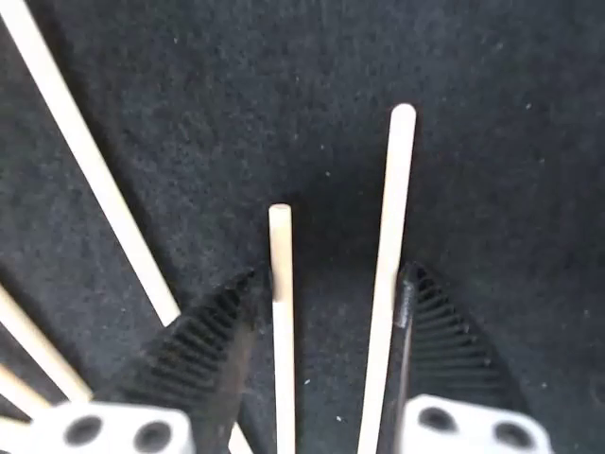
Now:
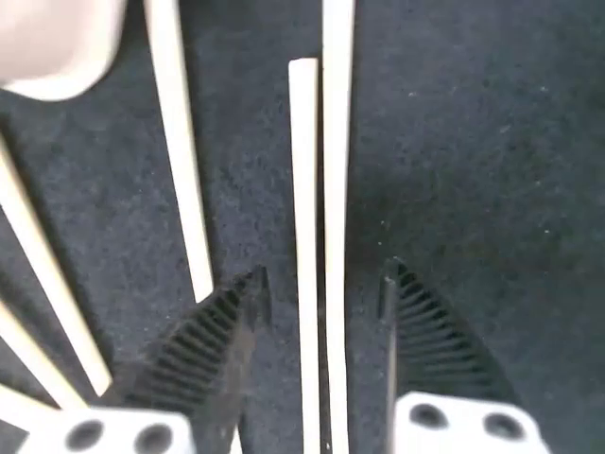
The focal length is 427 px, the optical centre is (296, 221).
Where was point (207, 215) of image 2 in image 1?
[126, 187]
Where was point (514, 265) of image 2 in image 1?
[497, 157]
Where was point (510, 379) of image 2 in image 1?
[534, 299]
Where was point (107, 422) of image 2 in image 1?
on the gripper
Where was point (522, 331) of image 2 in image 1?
[531, 237]
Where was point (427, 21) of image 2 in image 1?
out of view
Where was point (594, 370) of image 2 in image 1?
out of view
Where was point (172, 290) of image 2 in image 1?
[118, 279]
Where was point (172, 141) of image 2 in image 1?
[58, 111]
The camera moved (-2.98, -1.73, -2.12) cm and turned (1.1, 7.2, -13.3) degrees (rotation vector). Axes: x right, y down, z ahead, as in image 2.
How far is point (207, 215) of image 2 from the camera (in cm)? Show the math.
In image 1: (126, 187)
Lens distortion: small
With the camera's turn undone = (126, 187) rotated by (-1.1, -7.2, 13.3) degrees = (74, 147)
Parallax in x = 74 - 207 = -133 px
Pixels from centre = 74 - 296 = -222 px
Depth = (focal length · move right - pixels from centre · move ahead) / parallax = (427 · (-2.98) - (-222) · (-2.12)) / (-133) = (-1272.46 - 470.64) / (-133) = -1743.1 / (-133) = 13.1 cm
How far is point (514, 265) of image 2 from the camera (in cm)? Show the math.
In image 1: (497, 157)
Lens distortion: small
With the camera's turn undone = (497, 157) rotated by (-1.1, -7.2, 13.3) degrees = (443, 208)
Parallax in x = 443 - 514 = -71 px
Pixels from centre = 443 - 296 = 147 px
Depth = (focal length · move right - pixels from centre · move ahead) / parallax = (427 · (-2.98) - 147 · (-2.12)) / (-71) = (-1272.46 - (-311.64)) / (-71) = -960.82 / (-71) = 13.5 cm
